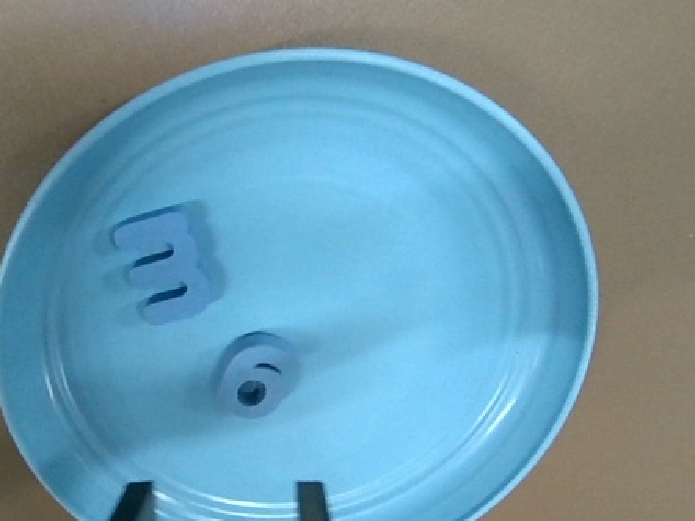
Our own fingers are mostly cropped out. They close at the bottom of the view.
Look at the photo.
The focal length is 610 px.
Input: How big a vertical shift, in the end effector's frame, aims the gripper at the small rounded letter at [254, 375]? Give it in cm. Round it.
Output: up 2 cm
